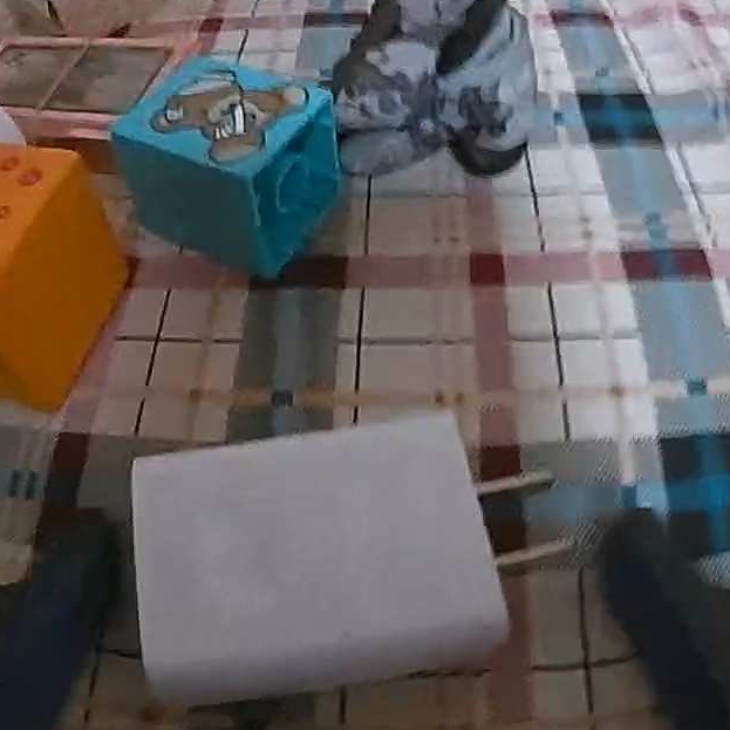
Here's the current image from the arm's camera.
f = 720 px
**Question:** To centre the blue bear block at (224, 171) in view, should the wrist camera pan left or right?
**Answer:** Left

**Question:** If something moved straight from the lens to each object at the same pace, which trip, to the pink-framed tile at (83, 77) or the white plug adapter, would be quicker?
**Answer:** The white plug adapter

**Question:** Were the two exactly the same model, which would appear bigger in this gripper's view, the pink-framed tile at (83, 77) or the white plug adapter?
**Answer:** The white plug adapter

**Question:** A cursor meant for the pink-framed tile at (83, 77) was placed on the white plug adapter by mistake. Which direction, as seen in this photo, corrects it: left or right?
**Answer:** Left

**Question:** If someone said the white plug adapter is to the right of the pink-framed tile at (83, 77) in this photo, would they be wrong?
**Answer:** No

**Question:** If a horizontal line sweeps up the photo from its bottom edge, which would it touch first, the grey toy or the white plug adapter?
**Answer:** The white plug adapter

